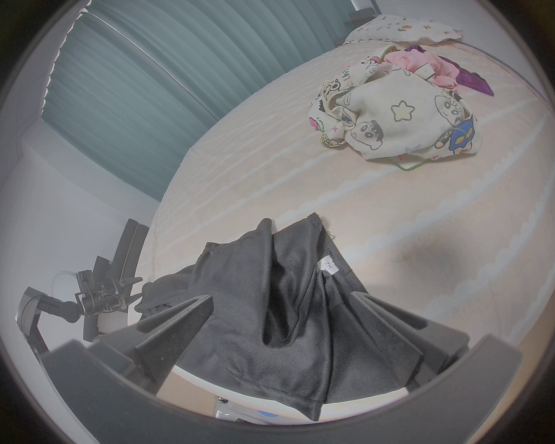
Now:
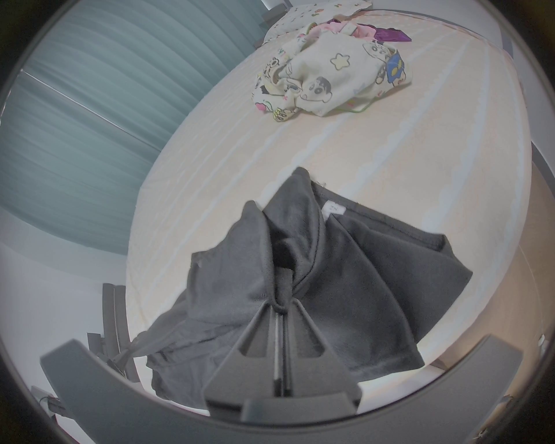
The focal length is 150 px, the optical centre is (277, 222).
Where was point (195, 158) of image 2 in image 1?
[242, 147]
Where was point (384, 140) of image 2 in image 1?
[413, 216]
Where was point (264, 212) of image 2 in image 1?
[273, 237]
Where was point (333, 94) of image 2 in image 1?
[383, 144]
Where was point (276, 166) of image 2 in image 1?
[303, 195]
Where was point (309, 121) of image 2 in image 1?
[352, 160]
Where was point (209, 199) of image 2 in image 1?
[239, 197]
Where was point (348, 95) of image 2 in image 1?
[398, 151]
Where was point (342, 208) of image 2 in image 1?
[336, 269]
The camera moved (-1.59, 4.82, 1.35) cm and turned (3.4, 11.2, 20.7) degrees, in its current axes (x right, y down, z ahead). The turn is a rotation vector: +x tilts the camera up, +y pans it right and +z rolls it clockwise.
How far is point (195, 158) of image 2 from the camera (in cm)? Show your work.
In image 1: (242, 147)
Lens distortion: too large to triangulate
Depth ≈ 37.4 cm
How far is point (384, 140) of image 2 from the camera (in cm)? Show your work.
In image 1: (413, 216)
Lens distortion: too large to triangulate
Depth ≈ 13.0 cm
